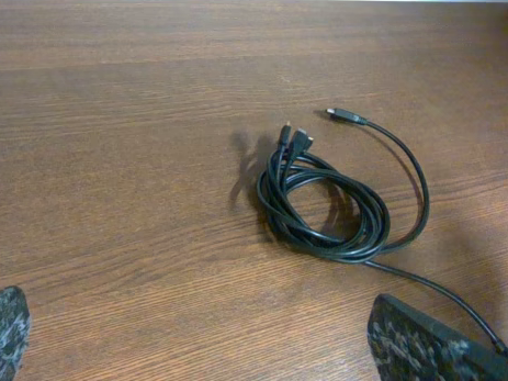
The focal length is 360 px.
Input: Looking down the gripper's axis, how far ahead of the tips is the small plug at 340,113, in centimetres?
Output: ~36.8 cm.
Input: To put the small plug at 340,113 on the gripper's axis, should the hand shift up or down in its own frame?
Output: Down.
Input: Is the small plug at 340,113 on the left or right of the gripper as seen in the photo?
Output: Right.
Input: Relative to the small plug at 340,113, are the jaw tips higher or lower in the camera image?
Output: Lower.
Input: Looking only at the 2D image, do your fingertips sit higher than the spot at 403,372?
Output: Yes.
